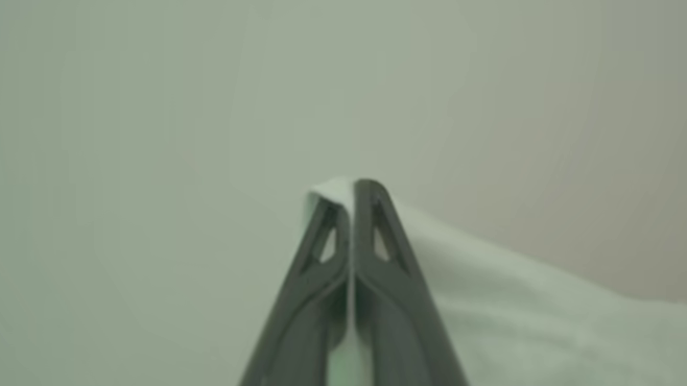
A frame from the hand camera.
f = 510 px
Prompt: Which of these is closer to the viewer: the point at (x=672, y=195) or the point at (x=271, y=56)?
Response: The point at (x=271, y=56).

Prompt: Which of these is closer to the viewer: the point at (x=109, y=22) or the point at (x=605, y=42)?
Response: The point at (x=109, y=22).

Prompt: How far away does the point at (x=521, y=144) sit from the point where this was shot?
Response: 38.5 cm.

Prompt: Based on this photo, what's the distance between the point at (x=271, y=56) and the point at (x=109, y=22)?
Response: 10.9 cm.

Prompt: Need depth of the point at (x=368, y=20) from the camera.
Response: 36.3 cm.

